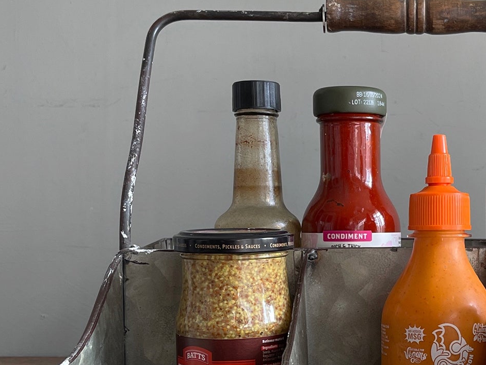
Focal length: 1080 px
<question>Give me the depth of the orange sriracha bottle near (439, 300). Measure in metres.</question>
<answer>0.531 metres.</answer>
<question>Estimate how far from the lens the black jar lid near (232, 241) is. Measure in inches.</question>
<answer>20.4 inches.</answer>
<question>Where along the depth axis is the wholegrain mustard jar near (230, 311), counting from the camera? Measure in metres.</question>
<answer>0.524 metres.</answer>
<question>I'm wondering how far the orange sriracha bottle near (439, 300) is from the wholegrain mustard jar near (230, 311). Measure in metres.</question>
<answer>0.102 metres.</answer>
